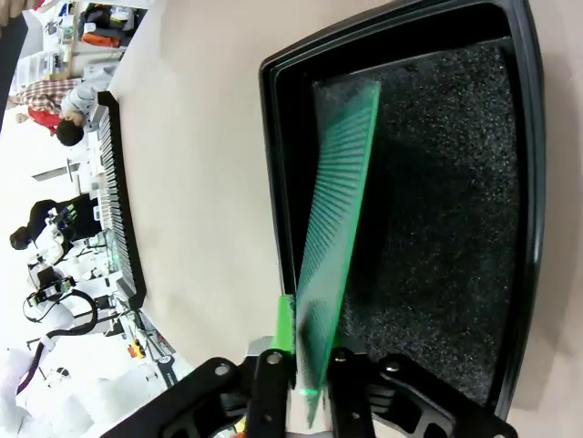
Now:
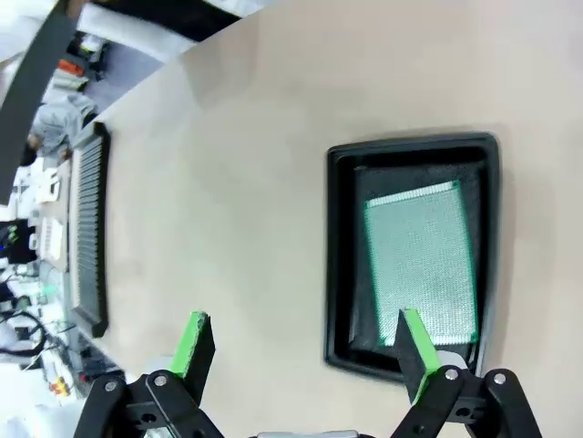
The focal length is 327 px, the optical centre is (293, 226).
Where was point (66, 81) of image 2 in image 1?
[104, 54]
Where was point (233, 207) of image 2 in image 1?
[207, 161]
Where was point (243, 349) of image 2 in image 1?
[240, 327]
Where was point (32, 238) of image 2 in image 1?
[95, 210]
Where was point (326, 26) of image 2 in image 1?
out of view
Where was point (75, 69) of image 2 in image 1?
[110, 41]
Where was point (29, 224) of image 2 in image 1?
[91, 197]
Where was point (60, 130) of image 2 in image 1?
hidden
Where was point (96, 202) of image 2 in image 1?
[114, 173]
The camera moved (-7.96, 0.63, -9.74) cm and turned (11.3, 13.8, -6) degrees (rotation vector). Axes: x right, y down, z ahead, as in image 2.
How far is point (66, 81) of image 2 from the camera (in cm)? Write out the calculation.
In image 1: (104, 54)
Lens distortion: too large to triangulate
Depth ≈ 324.2 cm
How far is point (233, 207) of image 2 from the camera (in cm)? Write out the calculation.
In image 1: (207, 161)
Lens distortion: small
Corrected for the turn = (207, 161) rotated by (-11.3, -13.8, 6) degrees = (123, 210)
Shift in x = 123 - 233 = -110 px
Pixels from centre = 123 - 293 = -170 px
Depth = (focal length · move right - pixels from centre · move ahead) / shift = (327 · (-7.96) - (-170) · (-9.74)) / (-110) = (-2602.92 - 1655.8) / (-110) = -4258.72 / (-110) = 38.7 cm
